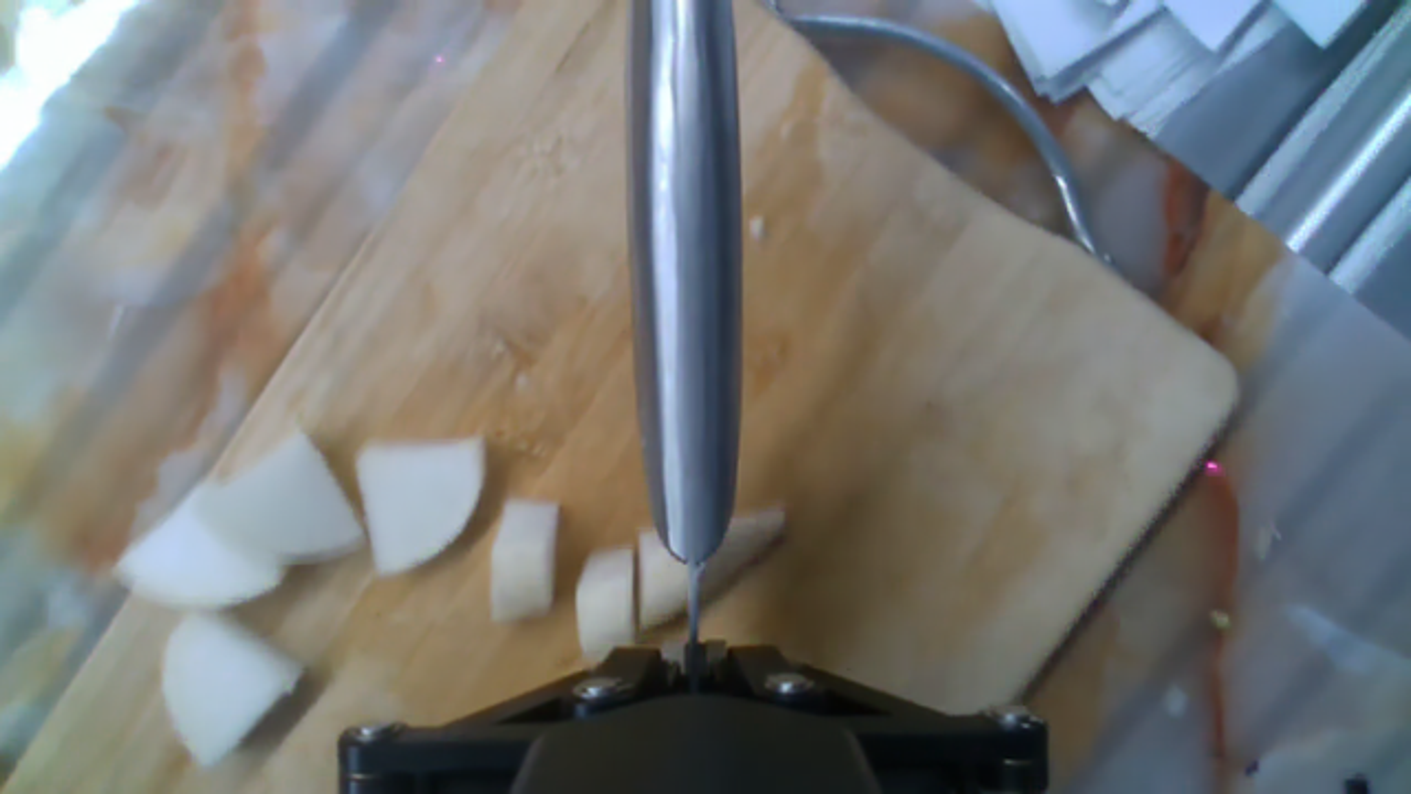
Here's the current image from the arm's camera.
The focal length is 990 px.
Left or right: which way does the wooden cutting board at 986,406 travel to reach the white radish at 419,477 in this shot?
1: right
2: left
-> 2
Would a finger opening of 7 centimetres be too small for the white radish?
1: Yes
2: No
-> 2
